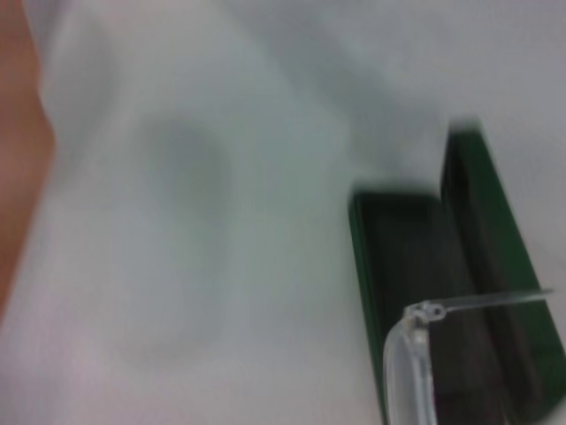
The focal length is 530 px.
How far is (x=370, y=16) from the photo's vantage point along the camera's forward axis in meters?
0.545

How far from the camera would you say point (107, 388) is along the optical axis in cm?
28.5

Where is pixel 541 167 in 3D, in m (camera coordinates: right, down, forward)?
(0.213, -0.039, 0.457)

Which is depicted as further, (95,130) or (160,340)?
(95,130)

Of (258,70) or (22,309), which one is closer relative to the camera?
(22,309)

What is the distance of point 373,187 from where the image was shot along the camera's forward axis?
41.0cm

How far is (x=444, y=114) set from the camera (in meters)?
0.477

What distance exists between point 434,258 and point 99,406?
0.224 m

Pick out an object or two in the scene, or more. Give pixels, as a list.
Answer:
- open green glasses case [415,238]
- clear glasses [408,358]
- orange-brown strip [13,134]

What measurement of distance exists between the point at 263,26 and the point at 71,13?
0.167m

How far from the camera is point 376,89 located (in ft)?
1.575

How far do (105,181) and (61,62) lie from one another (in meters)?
0.128

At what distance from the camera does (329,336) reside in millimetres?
327

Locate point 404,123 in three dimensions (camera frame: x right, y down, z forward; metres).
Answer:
(0.099, -0.078, 0.460)

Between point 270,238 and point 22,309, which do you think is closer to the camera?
point 22,309

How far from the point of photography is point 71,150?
0.380 meters

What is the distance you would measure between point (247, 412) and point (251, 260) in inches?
3.83

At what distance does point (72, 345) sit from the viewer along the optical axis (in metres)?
0.295
